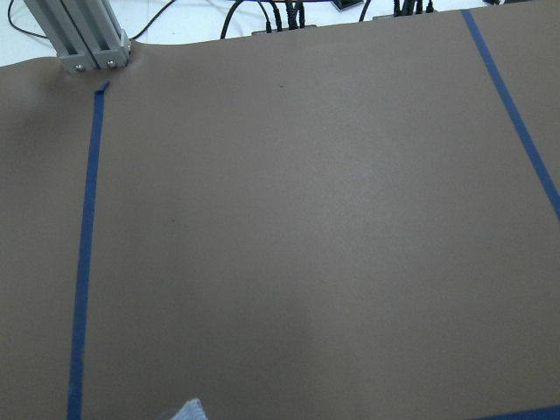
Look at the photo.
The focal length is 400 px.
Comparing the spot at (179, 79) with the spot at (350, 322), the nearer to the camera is the spot at (350, 322).
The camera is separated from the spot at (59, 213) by 0.355 metres.
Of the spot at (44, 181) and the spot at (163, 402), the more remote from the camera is the spot at (44, 181).
